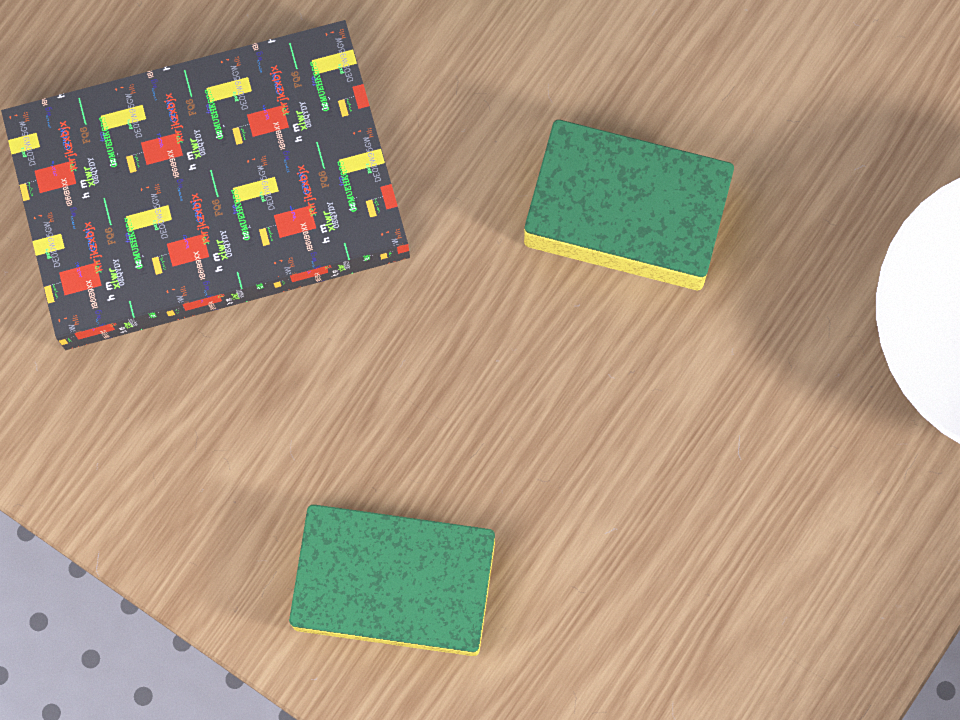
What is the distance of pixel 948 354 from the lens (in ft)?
4.505

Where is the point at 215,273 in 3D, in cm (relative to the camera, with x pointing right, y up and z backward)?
(-15.6, 5.1, -136.2)

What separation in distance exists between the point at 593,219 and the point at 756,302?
113 mm

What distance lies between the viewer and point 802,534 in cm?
135.4

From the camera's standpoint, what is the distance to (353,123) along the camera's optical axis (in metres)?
1.383

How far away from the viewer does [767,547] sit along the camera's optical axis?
135.2 centimetres

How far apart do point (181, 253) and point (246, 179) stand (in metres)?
0.059

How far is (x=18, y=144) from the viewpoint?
54.40 inches

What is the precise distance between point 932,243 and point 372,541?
1.226 feet

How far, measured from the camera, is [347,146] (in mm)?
1380

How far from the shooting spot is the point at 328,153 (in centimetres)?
137.9

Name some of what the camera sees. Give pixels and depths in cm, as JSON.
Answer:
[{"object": "book", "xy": [204, 185], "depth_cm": 137.5}]

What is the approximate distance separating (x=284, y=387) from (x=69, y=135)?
19.8 cm

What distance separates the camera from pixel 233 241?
136.6 centimetres

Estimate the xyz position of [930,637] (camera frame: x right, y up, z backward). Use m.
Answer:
(0.261, -0.161, -1.339)
